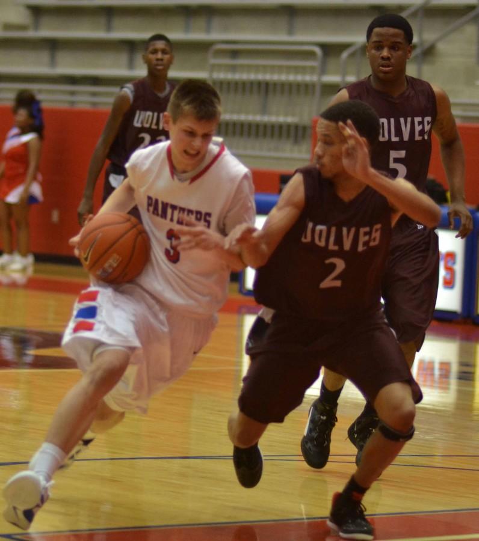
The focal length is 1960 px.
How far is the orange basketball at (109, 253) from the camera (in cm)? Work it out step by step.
Edges: (115, 212), (115, 285)
Real size ≈ 26.2 cm
Size in pixels = 285 − 212 = 73 px
Distance from the camera = focal length × real size ÷ size in pixels = 1960 × 26.2 ÷ 73 = 703.5 cm
